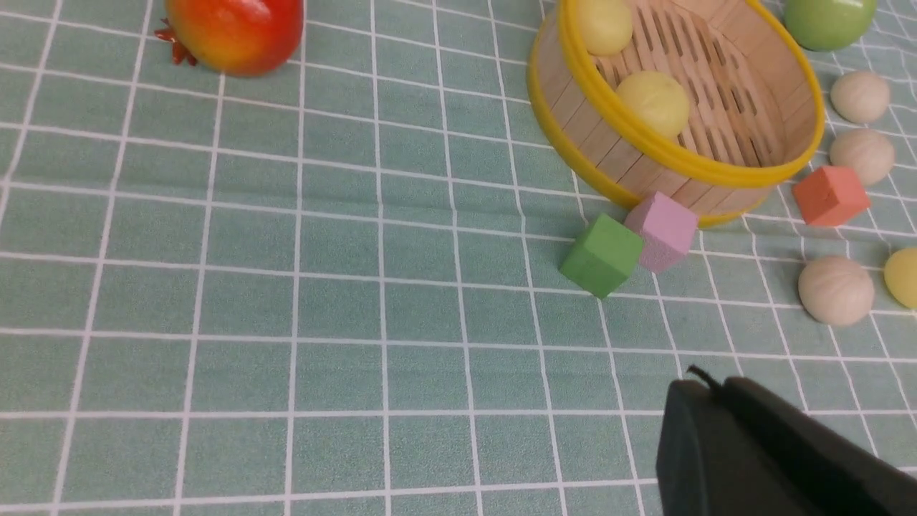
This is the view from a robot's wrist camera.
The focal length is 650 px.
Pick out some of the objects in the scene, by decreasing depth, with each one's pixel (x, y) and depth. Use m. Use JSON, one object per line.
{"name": "beige ball", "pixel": [861, 97], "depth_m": 0.595}
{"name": "beige ball", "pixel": [871, 155], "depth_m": 0.552}
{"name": "round wooden bowl", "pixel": [756, 119], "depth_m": 0.537}
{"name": "red cube", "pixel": [830, 196], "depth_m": 0.523}
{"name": "beige ball", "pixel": [834, 290], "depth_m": 0.469}
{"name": "yellow ball", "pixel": [655, 97], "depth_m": 0.451}
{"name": "pink cube", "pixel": [668, 228], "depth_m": 0.437}
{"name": "green cube", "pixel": [603, 257], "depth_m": 0.408}

